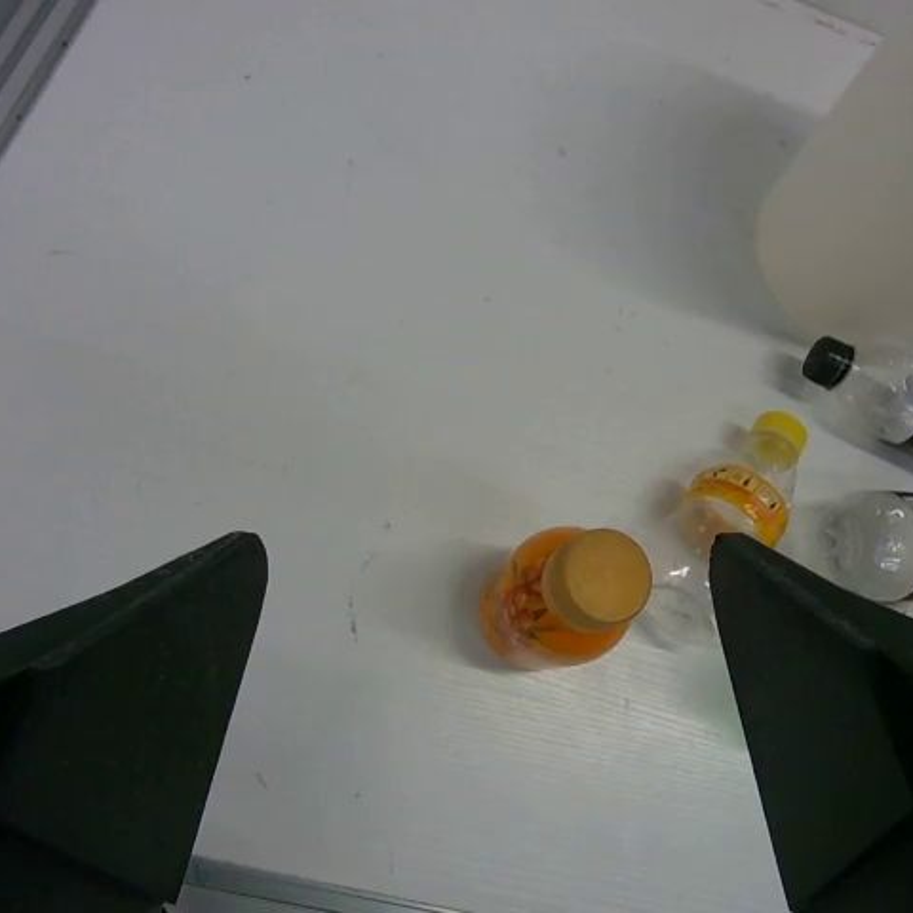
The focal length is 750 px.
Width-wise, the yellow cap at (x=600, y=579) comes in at 4.1 cm.
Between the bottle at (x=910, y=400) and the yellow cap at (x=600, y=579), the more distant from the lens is the bottle.
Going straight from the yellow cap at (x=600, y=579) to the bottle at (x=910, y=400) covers 27.3 cm.
